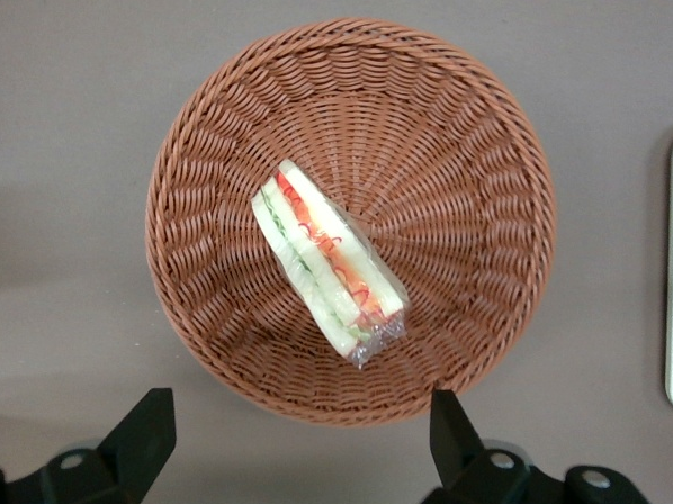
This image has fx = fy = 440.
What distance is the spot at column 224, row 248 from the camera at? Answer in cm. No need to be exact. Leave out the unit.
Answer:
35
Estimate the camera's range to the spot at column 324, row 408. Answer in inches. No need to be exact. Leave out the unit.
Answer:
13
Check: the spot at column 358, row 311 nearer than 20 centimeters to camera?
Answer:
No
